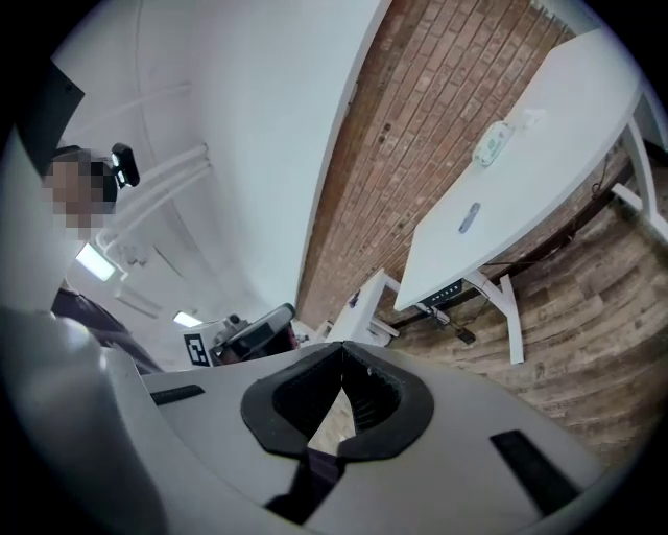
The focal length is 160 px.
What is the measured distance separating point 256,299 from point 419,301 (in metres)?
4.685

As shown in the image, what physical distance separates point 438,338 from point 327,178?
152.5cm

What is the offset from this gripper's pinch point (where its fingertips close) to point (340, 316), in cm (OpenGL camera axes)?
(0.9, -46.2, -145.8)

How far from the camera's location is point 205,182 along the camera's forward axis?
1.443 m

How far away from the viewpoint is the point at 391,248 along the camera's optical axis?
44.36 inches

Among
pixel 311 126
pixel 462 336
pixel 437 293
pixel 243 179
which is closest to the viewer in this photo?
pixel 437 293

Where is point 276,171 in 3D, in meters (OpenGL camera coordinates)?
(-0.447, 0.649, -0.953)

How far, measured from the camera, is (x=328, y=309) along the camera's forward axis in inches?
99.68

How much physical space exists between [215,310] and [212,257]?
78.25 inches

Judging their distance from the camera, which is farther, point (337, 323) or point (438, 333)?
point (337, 323)

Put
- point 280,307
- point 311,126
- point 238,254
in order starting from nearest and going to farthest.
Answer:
point 280,307 → point 311,126 → point 238,254

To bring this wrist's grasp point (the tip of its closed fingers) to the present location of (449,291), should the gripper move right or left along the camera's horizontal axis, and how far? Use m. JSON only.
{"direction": "right", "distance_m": 0.288}

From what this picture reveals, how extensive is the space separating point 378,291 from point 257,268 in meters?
2.137

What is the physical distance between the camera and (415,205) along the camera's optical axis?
0.832m

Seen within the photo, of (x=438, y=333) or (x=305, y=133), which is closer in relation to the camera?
(x=305, y=133)

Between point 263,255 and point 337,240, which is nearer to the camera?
point 337,240

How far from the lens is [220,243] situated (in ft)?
7.905

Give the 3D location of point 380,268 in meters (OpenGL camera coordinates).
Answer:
(0.340, -0.020, -1.319)

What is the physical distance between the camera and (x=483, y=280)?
57.8 centimetres

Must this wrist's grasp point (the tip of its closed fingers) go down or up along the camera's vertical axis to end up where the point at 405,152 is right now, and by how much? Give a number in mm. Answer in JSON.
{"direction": "up", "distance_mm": 628}

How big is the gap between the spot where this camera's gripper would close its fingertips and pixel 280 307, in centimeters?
11.3

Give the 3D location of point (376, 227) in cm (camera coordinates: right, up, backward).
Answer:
(25.0, 26.9, -107.2)

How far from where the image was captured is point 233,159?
1.033 m

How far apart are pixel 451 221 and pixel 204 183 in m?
2.447

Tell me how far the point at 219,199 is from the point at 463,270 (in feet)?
7.518

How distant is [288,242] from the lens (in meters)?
1.474

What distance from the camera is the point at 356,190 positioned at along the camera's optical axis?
0.949 metres
